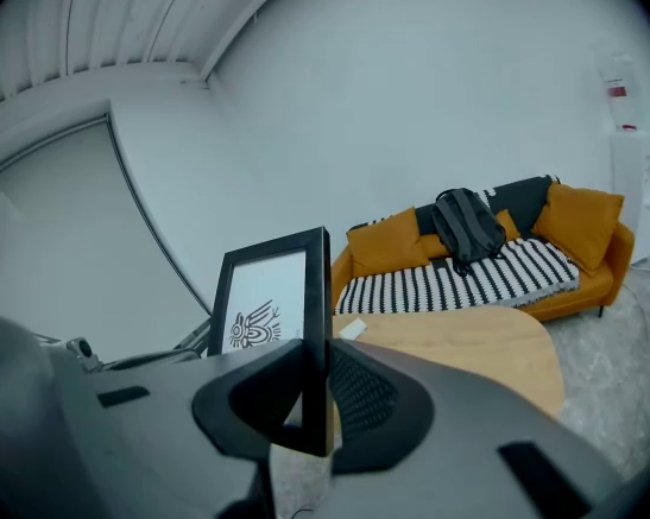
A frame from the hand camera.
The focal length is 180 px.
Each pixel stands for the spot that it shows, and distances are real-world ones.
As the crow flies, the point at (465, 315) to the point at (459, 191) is 77 cm.
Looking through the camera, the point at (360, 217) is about 141 cm away.
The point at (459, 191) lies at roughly 91 cm from the camera.
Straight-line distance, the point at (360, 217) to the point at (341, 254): 34 cm.
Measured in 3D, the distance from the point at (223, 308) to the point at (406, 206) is 132 cm.
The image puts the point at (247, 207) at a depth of 152 cm.
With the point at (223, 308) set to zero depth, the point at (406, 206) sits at 106 cm.
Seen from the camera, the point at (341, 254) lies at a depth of 139 cm.
